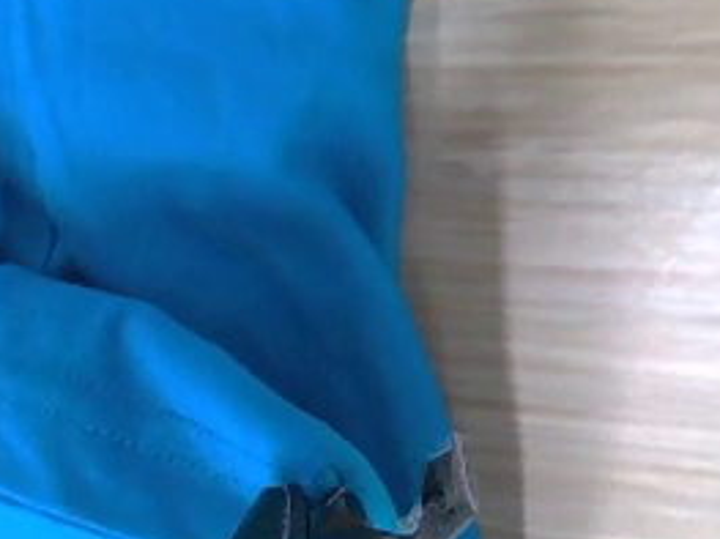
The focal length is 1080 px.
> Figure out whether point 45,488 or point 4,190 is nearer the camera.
point 45,488
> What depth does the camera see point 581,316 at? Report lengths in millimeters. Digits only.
206
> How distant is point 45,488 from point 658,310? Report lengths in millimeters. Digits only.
117
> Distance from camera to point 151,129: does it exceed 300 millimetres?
No
